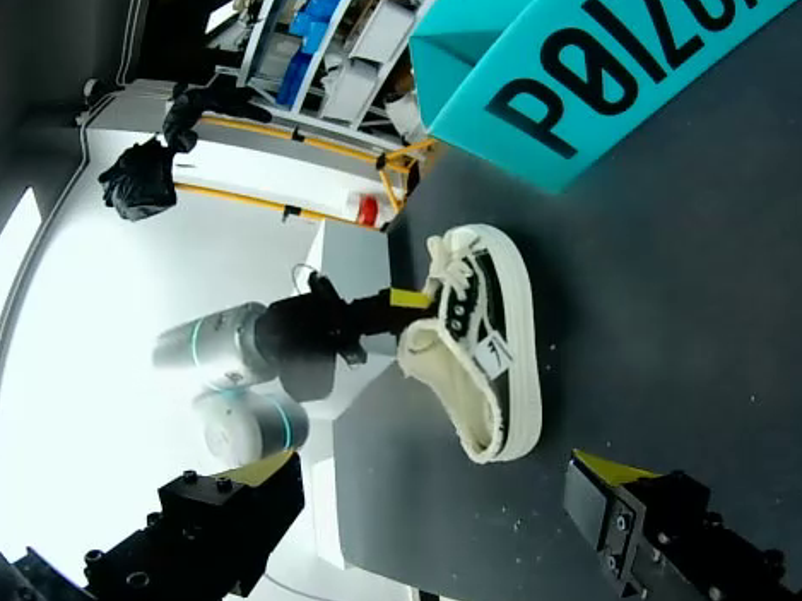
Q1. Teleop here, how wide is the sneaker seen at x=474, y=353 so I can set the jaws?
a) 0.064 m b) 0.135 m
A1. b

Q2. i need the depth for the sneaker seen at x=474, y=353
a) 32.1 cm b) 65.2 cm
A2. a

